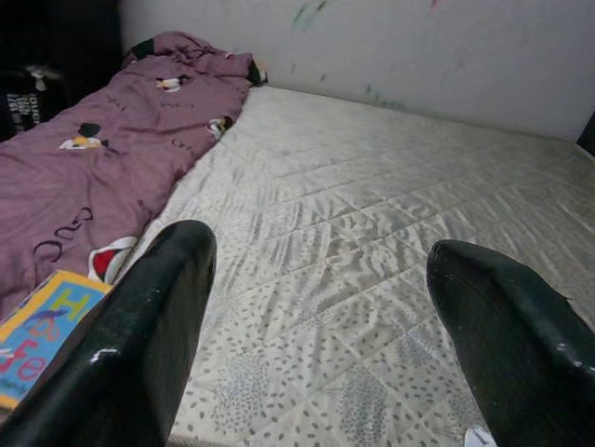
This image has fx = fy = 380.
The distance of the book located at <37, 331> from the point at <350, 383> is about 40.6 cm.
From the point at <296, 184> to the point at <178, 181> it is 26.5 cm.
The book located at <37, 331> lies at roughly 47.7 cm from the camera.
From the look of it, the point at <94, 157> is 81.9 cm from the camera.
